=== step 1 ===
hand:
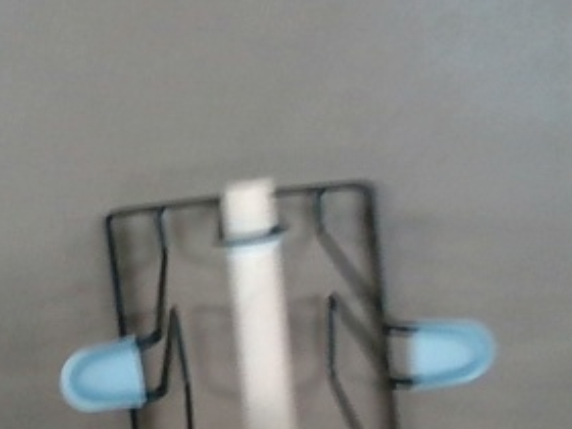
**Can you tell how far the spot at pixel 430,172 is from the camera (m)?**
roughly 0.395 m

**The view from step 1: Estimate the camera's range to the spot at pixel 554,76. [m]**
roughly 0.396 m

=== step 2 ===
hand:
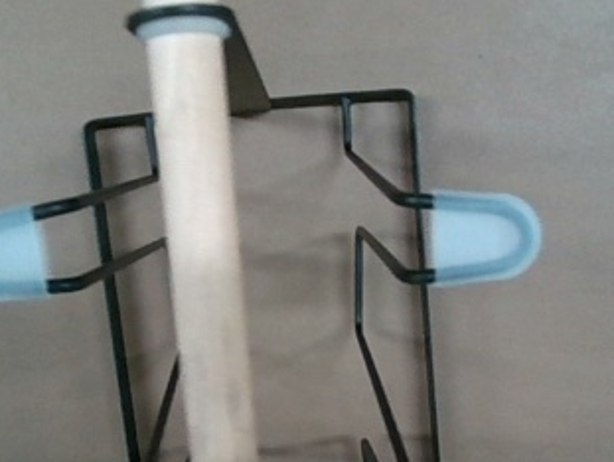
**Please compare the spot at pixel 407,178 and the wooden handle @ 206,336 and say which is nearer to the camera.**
the wooden handle @ 206,336

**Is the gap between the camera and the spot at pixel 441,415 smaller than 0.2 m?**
nope

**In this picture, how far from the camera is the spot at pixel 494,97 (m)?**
roughly 0.313 m

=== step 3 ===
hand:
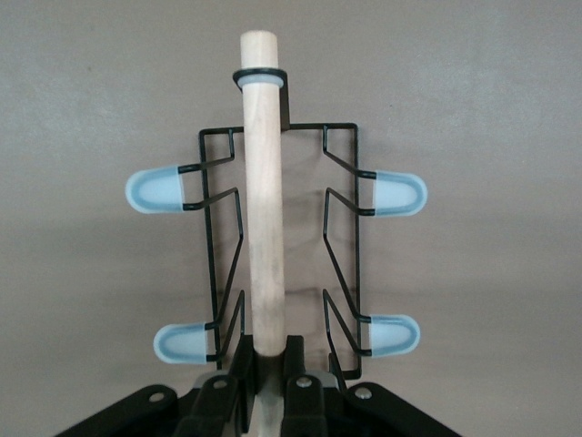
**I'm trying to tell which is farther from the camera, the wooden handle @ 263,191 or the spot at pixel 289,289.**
the spot at pixel 289,289

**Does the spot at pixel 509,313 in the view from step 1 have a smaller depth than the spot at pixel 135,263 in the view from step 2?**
nope

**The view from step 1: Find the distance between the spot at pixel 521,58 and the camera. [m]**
roughly 0.394 m

